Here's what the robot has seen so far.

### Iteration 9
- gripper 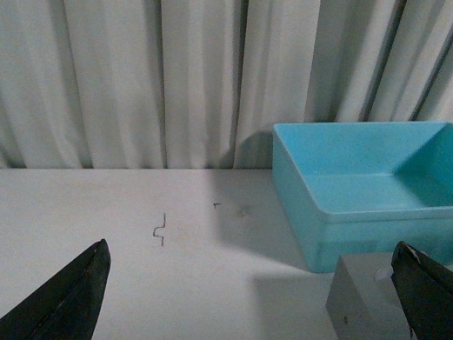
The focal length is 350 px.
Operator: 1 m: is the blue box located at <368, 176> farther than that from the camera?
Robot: no
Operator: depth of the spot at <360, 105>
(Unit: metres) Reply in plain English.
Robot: Close to 0.586 m.
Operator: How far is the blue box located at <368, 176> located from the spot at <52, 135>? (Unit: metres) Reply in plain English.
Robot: About 0.556 m apart.

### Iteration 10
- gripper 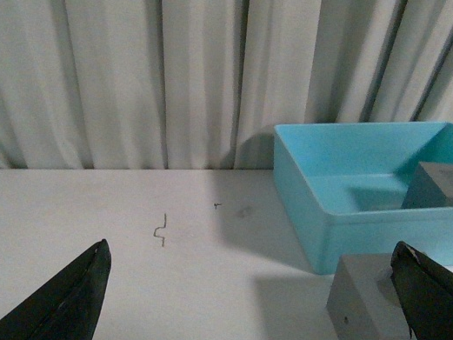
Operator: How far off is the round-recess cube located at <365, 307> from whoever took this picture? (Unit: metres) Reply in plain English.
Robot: Roughly 0.300 m.
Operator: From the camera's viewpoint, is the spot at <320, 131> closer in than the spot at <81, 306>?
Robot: no
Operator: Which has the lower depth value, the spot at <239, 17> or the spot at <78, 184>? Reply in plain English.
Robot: the spot at <239, 17>

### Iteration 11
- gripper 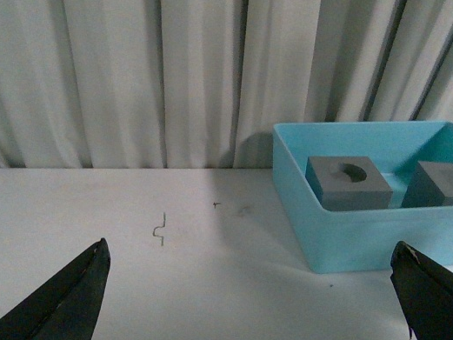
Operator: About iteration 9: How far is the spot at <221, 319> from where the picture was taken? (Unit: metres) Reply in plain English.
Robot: About 0.374 m from the camera.
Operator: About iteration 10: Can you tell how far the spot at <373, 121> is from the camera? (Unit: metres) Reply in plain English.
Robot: The spot at <373, 121> sits about 0.607 m away.
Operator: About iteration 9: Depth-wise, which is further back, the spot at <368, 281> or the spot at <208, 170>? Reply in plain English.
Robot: The spot at <208, 170> is deeper.
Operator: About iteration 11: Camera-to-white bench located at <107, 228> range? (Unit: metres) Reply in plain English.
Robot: 0.490 m from the camera.
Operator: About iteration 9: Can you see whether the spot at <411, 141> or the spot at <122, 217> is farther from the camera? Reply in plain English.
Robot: It would be the spot at <411, 141>.
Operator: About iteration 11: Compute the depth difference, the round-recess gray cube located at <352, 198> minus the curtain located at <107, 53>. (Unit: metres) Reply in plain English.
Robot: That's about -0.070 m.
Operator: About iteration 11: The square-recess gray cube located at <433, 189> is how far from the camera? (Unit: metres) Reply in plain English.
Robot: Around 0.472 m.
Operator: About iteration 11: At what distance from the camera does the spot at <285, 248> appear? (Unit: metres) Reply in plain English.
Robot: Approximately 0.472 m.
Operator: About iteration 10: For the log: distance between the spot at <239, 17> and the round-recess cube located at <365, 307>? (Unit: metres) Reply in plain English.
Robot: Somewhere around 0.400 m.
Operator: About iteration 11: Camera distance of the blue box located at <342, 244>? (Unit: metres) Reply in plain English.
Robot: Approximately 0.407 m.
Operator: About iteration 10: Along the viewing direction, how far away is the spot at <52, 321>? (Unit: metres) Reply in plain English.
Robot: Roughly 0.069 m from the viewpoint.
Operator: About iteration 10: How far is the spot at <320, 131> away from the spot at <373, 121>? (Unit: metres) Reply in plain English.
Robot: Roughly 0.101 m in a straight line.
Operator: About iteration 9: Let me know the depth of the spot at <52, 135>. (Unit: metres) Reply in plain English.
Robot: Its depth is about 0.570 m.
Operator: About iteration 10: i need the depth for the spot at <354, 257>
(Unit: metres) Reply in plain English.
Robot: The camera is 0.348 m from the spot at <354, 257>.
